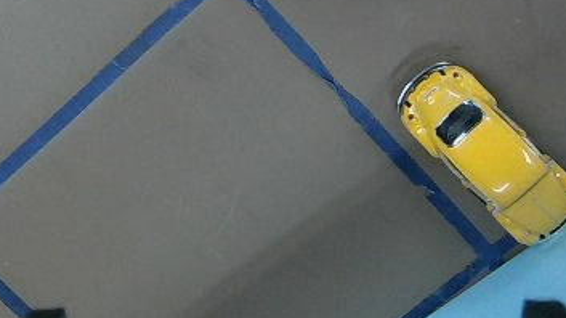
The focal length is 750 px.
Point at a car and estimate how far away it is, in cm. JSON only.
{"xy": [449, 113], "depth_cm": 40.6}
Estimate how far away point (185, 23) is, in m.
0.43
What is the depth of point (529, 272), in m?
0.42
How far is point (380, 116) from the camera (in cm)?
43.8
